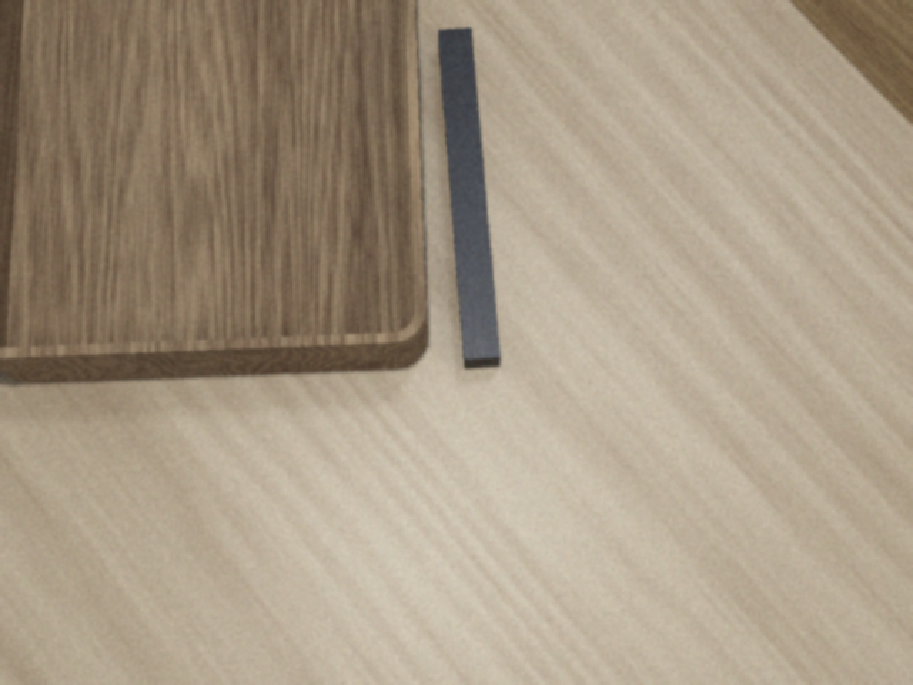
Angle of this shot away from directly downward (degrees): 16
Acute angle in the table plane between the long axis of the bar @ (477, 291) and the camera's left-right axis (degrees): 86
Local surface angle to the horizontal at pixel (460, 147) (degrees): 0
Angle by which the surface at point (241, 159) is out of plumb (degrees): 90
